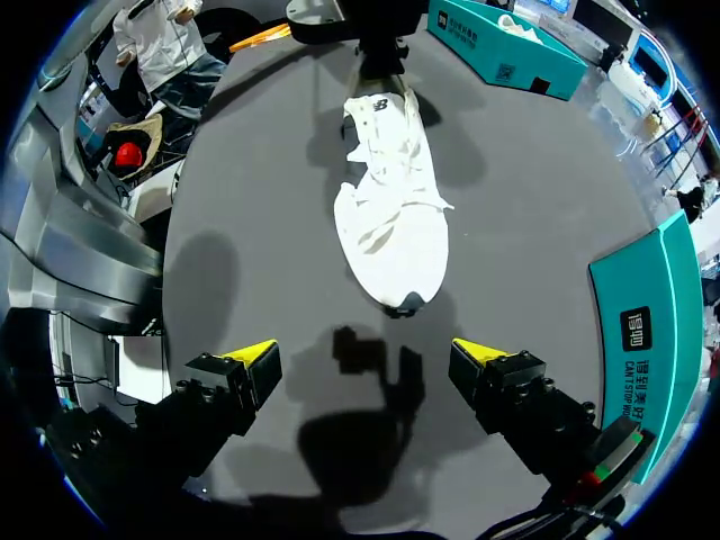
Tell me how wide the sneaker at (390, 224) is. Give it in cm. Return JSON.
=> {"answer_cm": 9.8}
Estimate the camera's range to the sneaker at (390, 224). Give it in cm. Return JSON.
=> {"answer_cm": 19.4}
